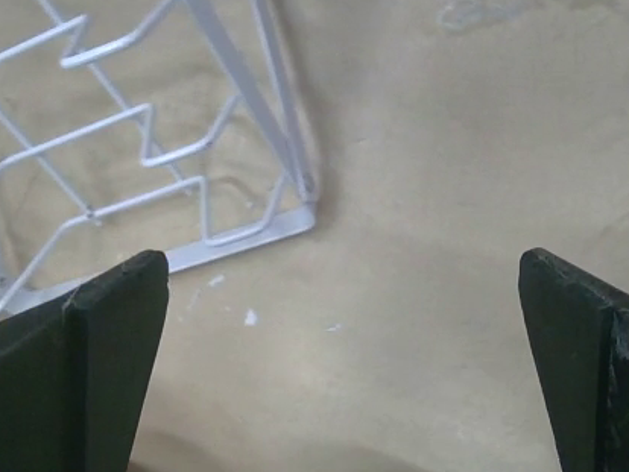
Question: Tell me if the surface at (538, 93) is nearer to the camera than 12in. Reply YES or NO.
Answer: YES.

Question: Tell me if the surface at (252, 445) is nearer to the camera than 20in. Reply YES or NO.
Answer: YES.

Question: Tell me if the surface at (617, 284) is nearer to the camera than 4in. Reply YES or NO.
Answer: NO.

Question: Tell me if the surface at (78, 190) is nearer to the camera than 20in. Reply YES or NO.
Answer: YES.

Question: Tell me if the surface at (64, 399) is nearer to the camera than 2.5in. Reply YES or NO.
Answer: NO.

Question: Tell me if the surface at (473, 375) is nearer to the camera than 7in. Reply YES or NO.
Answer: NO.

